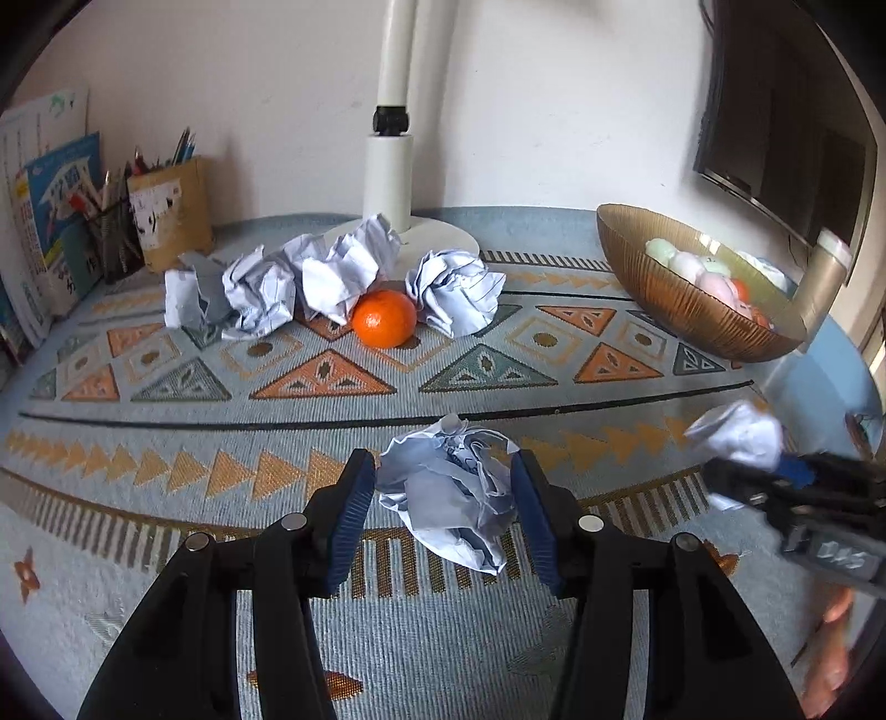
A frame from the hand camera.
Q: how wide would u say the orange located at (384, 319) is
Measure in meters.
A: 0.041 meters
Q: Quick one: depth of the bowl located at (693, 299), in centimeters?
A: 19.5 centimeters
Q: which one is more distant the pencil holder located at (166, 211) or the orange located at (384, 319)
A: The pencil holder
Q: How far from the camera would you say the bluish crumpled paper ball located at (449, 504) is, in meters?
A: 0.108 meters
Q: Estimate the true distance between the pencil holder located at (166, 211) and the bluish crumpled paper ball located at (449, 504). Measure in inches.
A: 14.9 inches
